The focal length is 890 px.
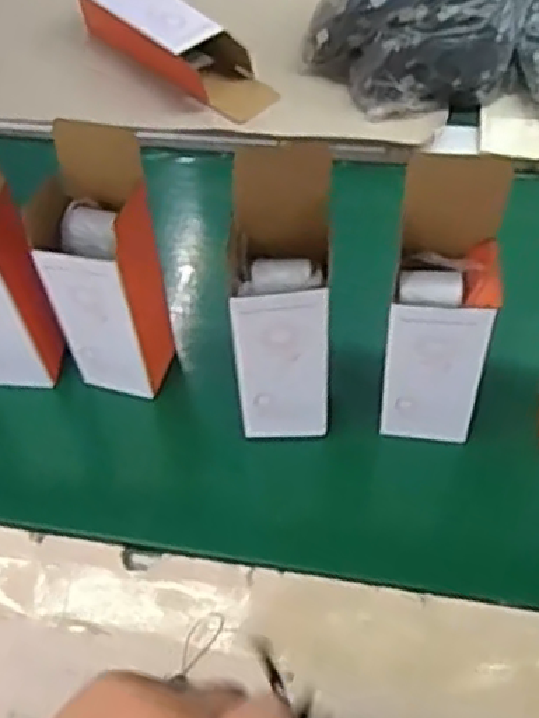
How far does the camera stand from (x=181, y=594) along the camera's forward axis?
2.068 ft

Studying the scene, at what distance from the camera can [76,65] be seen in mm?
988

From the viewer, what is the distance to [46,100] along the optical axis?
97.7cm

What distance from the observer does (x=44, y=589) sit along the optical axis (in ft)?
2.12

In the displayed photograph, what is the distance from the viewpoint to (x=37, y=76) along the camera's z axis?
3.224ft

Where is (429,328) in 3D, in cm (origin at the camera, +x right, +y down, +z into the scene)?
(10.1, -2.1, 58.3)

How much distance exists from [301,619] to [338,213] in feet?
1.27

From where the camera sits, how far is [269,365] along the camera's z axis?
62.7 cm

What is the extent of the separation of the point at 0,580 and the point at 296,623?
0.22 metres

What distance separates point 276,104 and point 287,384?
0.35 m

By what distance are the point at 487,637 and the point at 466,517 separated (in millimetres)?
168

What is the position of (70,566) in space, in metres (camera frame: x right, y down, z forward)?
(-0.144, 0.147, 0.645)

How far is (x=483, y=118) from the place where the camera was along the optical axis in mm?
845

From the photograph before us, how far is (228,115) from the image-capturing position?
0.86m

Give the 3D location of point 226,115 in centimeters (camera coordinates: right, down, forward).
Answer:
(-4.4, -24.2, 86.3)

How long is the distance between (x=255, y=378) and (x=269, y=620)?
16.4cm

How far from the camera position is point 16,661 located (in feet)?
2.08

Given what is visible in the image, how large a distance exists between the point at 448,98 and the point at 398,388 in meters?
0.34
